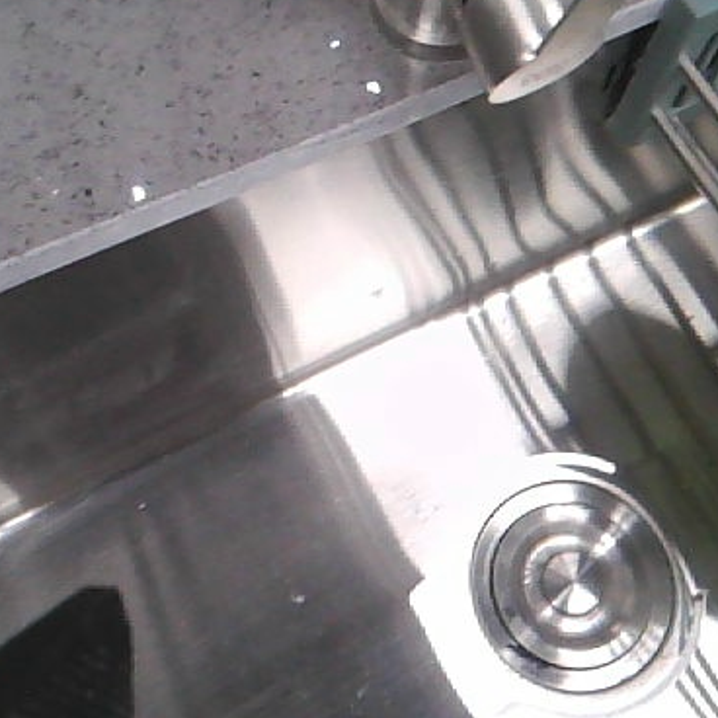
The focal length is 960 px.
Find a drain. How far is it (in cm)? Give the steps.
Pixel: (586, 603)
Edge pixels: (505, 499), (655, 687)
Apparent span = sqrt((655 - 505)^2 + (687 - 499)^2) = 241 px
Real span ≈ 11.9 cm
Distance from the camera = focal length * real span / apparent span = 960 * 11.9 / 241 = 47.4 cm
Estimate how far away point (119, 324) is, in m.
0.376
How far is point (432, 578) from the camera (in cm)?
48.9
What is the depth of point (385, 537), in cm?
49.2
